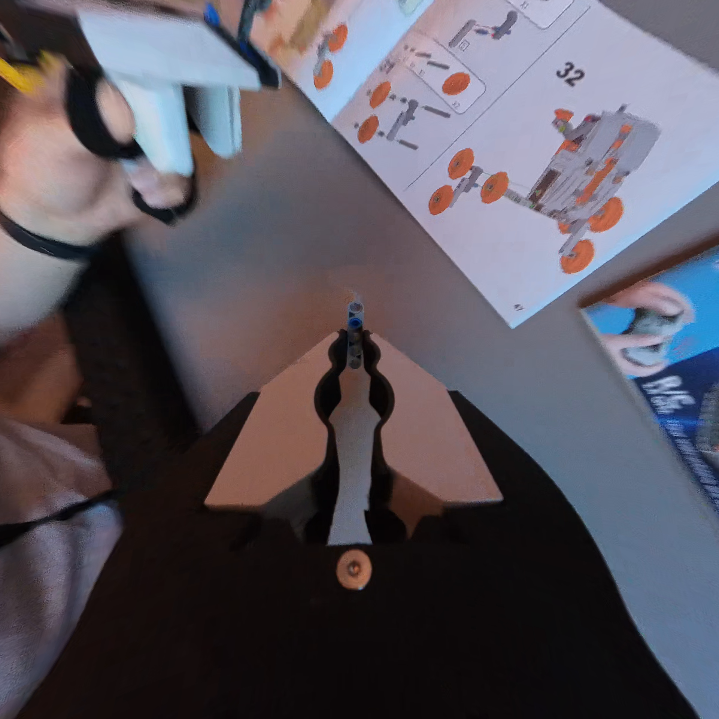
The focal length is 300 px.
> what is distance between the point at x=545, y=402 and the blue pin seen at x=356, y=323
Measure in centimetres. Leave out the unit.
10
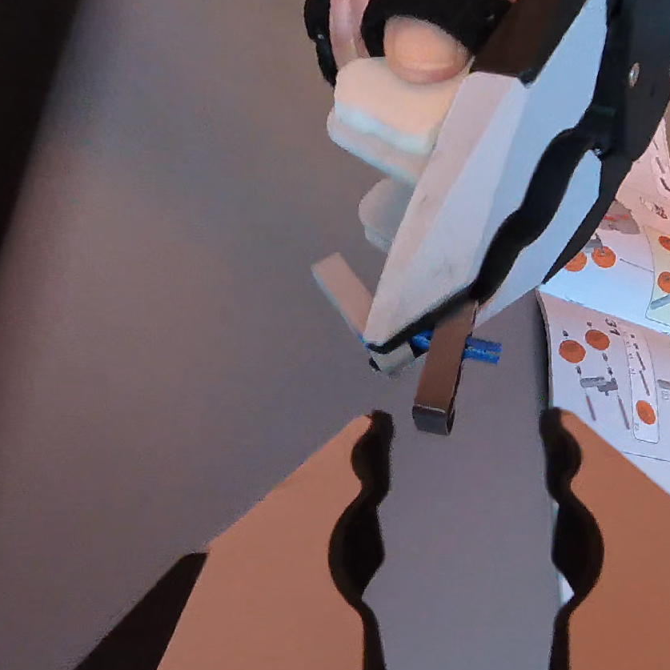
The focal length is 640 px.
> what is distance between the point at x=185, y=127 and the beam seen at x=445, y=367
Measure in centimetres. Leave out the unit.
19
